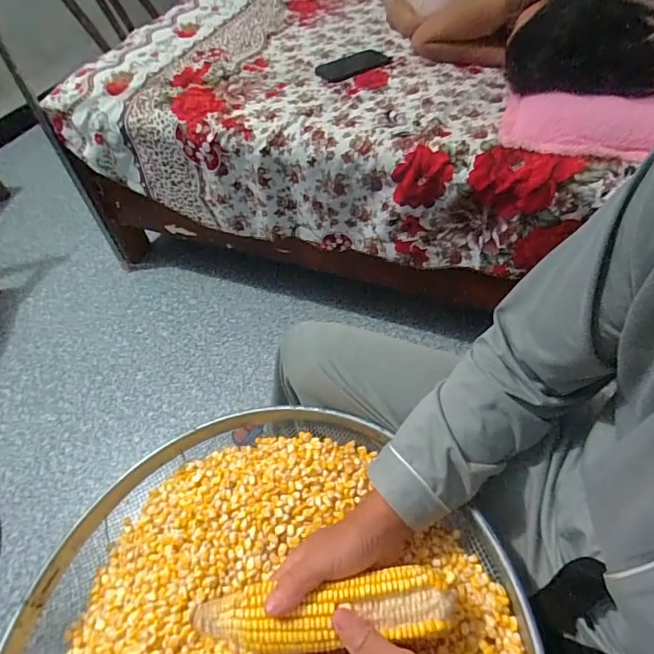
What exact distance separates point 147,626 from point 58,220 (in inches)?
57.18

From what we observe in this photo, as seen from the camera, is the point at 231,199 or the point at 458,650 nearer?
the point at 458,650

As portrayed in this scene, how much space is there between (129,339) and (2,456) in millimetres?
367

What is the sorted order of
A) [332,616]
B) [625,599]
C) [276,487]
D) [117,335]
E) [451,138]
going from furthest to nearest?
[117,335], [451,138], [276,487], [332,616], [625,599]

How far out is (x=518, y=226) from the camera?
756 millimetres

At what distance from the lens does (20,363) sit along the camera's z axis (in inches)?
45.79

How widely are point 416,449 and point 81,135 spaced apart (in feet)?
3.282

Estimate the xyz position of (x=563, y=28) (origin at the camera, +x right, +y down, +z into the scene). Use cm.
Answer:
(43.3, -54.5, 79.1)

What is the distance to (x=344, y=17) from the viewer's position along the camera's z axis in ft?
3.900

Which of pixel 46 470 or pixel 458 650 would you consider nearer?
pixel 458 650

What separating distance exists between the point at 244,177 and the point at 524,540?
79.7 centimetres

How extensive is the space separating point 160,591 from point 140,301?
93.6 cm

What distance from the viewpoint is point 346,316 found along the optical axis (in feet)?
3.810

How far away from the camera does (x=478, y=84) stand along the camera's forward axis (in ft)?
2.955

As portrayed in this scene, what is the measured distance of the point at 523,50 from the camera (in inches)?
31.68

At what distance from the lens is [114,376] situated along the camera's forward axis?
3.668ft

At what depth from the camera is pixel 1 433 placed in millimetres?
1046

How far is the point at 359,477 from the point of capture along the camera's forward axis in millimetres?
515

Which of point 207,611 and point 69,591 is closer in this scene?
point 207,611

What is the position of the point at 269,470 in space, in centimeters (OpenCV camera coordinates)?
(-6.7, 16.8, 52.7)

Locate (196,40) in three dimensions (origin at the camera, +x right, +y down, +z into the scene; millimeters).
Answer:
(-314, -692, 1059)

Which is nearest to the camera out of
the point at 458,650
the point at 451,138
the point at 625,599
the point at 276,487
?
the point at 625,599

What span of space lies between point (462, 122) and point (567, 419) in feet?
1.942
